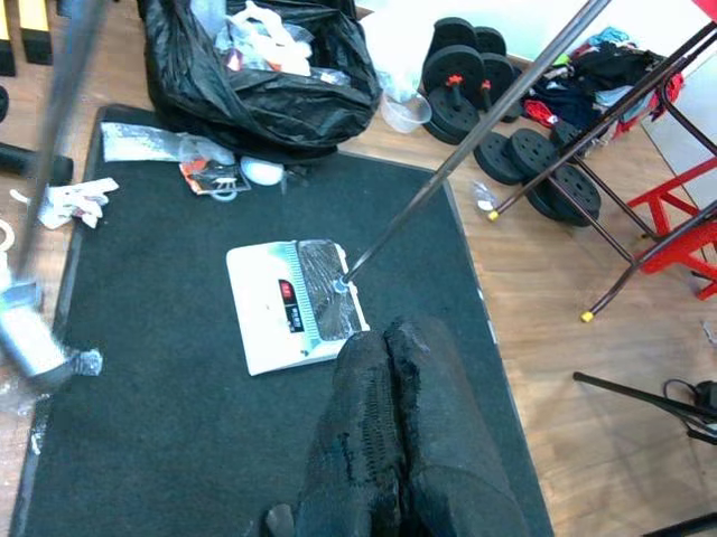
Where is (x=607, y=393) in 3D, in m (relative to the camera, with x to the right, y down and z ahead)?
(0.638, 0.340, 1.192)

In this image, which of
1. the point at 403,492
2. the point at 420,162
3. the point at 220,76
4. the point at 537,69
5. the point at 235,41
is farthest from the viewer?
the point at 420,162

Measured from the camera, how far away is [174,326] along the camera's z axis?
0.792 meters

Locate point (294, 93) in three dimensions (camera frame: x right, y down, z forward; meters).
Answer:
(-0.148, -0.357, 0.949)

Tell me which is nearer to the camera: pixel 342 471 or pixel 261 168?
pixel 342 471

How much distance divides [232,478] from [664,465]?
1.074 m

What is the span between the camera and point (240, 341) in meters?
0.831

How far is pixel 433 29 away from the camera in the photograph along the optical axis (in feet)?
4.601

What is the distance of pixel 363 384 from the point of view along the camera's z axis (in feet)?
0.242

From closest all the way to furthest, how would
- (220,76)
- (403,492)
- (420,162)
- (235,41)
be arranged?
(403,492) → (220,76) → (235,41) → (420,162)

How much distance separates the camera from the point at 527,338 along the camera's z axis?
1.167 m

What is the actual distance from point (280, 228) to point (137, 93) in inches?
17.76

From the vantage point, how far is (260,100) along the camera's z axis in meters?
0.921

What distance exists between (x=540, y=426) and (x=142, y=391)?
84.0 cm

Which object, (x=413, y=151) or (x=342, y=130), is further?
(x=413, y=151)

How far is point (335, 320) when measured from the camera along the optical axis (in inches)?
33.81

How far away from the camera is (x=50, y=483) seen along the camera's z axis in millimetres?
618

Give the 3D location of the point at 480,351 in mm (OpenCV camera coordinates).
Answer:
(270, 206, 1069)

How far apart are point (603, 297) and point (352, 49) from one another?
38.09 inches

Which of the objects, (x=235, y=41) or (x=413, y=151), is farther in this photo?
(x=413, y=151)

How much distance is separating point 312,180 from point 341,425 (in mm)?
1075

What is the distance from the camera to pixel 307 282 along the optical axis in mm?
873

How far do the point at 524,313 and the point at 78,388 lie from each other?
100.9 centimetres
